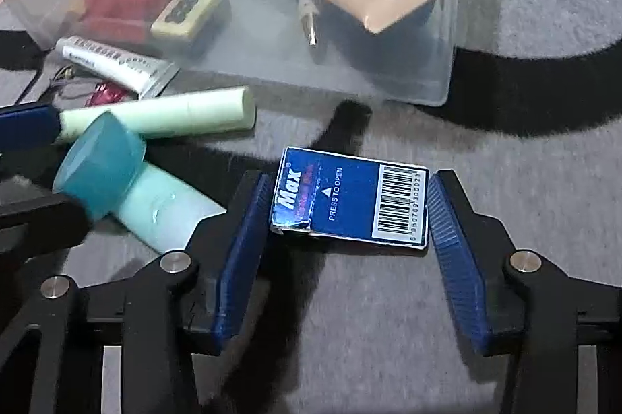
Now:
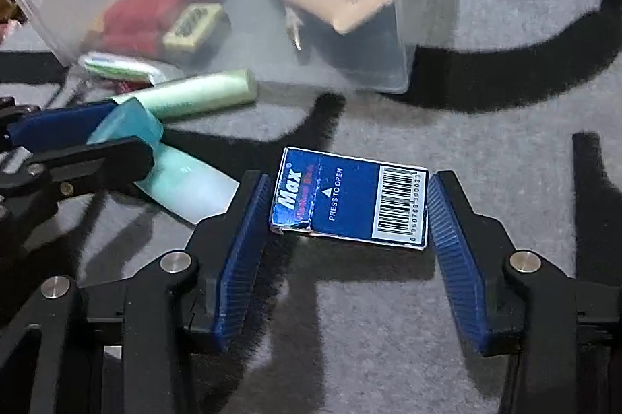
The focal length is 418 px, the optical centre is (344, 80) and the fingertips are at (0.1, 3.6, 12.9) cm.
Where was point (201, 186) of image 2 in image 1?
[184, 214]
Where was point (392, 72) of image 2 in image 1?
[429, 80]
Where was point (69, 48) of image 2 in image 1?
[46, 30]
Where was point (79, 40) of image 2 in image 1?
[58, 20]
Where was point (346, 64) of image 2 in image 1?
[371, 67]
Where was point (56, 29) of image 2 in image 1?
[33, 8]
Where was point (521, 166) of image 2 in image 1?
[579, 205]
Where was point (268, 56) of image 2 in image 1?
[276, 51]
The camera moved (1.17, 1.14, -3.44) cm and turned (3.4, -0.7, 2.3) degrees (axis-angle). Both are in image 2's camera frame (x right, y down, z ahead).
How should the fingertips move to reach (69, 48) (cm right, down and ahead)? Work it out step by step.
Same point in image 1: (46, 30)
Lens distortion: too large to triangulate
Depth by eye ≈ 23.8 cm
Right of the camera ≈ -18.7 cm
Down from the camera ≈ -2.2 cm
Offset = (right, down, depth) − fingertips = (-18.7, -2.2, 23.8) − (0.1, 3.6, 12.9) = (-18.8, -5.8, 10.9) cm
Between the fingers? no
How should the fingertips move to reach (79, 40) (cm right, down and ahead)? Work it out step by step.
Same point in image 1: (58, 20)
Lens distortion: large, but it mostly cancels out here
Without the rotation = (58, 20) rotated by (-3.4, 0.7, -2.3) degrees = (65, 57)
Disparity in y = 57 − 40 = 17 px
Pixels from centre = 57 − 80 = -23 px
Depth = (focal length × move down − pixels from centre × move ahead) / disparity = (418 × 1.14 − (-23) × (-3.44)) / 17 = (476.52 − 79.12) / 17 = 397.4 / 17 = 23.4 cm
Right of the camera ≈ -17.4 cm
Down from the camera ≈ -2.7 cm
Offset = (right, down, depth) − fingertips = (-17.4, -2.7, 23.4) − (0.1, 3.6, 12.9) = (-17.5, -6.3, 10.5) cm
Between the fingers? no
